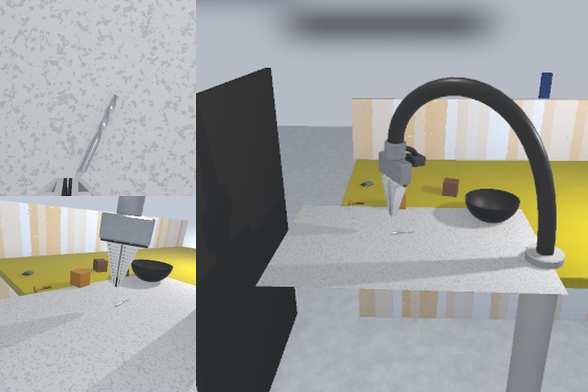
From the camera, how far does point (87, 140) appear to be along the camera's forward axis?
189mm

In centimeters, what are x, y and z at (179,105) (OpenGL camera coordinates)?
(5.8, -0.5, -18.9)

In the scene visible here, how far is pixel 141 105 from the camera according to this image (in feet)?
0.617

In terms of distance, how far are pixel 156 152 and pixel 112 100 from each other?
4.9cm

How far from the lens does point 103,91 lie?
0.187 m

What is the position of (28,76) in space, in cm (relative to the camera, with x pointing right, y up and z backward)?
(-5.0, 1.6, -18.4)

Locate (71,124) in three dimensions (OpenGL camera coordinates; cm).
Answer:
(-1.9, -2.0, -18.8)

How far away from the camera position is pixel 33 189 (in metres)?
0.190

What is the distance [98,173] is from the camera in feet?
0.625

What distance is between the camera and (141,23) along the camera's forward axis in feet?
0.605

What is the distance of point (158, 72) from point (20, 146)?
0.114m

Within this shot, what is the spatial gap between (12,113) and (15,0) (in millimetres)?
82

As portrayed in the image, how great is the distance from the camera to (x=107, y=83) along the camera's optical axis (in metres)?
0.186

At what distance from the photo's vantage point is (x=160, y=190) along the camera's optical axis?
193mm

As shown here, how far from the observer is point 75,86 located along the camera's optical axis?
18.6 cm
